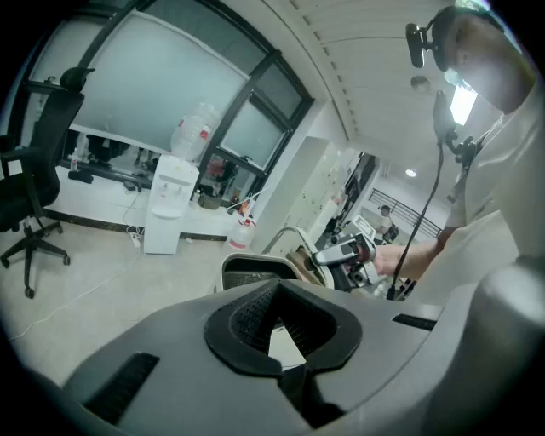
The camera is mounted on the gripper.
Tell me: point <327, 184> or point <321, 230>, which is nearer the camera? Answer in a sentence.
Measured from the camera, the closer of point <327, 184> and point <321, 230> is point <327, 184>.
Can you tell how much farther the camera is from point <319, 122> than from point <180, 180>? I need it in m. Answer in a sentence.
With point <180, 180> set to zero depth, point <319, 122> sits at 0.87m.
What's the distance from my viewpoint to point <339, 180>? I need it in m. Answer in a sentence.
From the viewpoint of this photo, point <339, 180> is 2.08m away.
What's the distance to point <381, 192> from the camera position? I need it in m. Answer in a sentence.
In this image, the depth of point <381, 192> is roughly 5.36m.
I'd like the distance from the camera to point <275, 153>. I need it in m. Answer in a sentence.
The depth at point <275, 153> is 1.86m.
